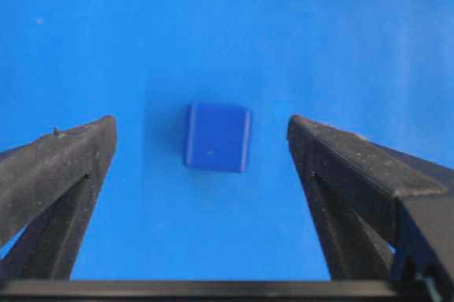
Question: Tell me if the blue block would slide into a 8 cm opening without touching the sides. Reply YES or NO.
Answer: YES

Question: Work out how far the blue block is from the camera's viewpoint. [centimetres]
Answer: 30.9

